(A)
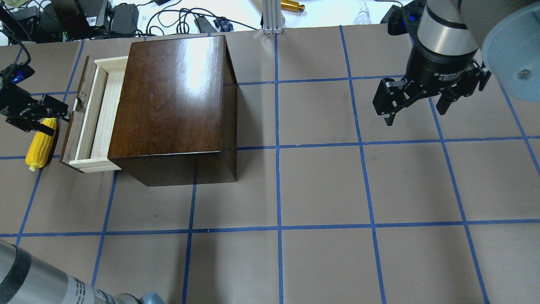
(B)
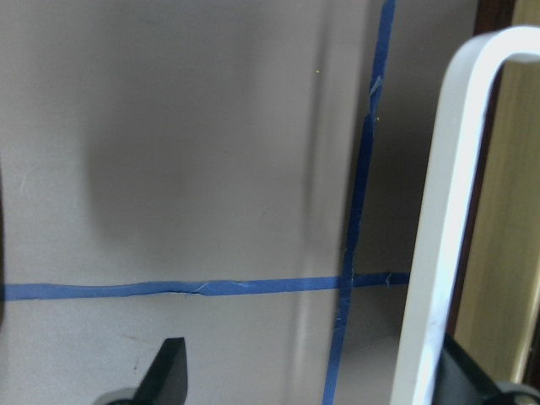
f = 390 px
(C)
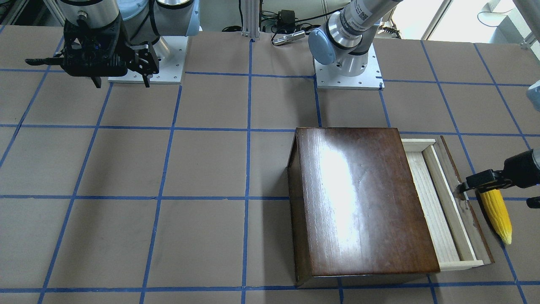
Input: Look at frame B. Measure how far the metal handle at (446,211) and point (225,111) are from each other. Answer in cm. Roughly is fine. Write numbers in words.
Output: Fifteen centimetres
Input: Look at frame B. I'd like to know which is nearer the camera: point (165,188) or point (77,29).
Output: Point (77,29)
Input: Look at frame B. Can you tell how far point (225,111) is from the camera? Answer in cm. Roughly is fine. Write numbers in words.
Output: Twenty-four centimetres
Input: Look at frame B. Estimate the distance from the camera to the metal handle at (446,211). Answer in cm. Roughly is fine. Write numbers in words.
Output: Thirteen centimetres
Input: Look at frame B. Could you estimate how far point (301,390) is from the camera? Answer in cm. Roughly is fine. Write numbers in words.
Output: Thirty centimetres
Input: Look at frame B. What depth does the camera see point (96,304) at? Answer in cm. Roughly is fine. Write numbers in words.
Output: Twenty-four centimetres
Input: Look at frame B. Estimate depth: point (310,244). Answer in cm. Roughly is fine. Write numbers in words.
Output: Twenty-eight centimetres
